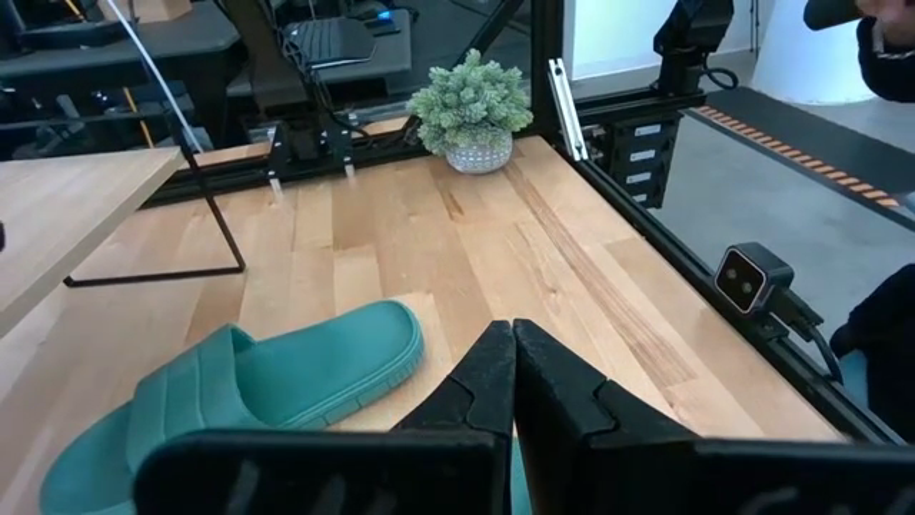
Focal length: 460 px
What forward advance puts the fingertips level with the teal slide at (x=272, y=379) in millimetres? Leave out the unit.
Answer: 210
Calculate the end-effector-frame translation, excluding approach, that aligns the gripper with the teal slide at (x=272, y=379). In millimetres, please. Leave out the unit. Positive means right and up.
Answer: (-159, -154)
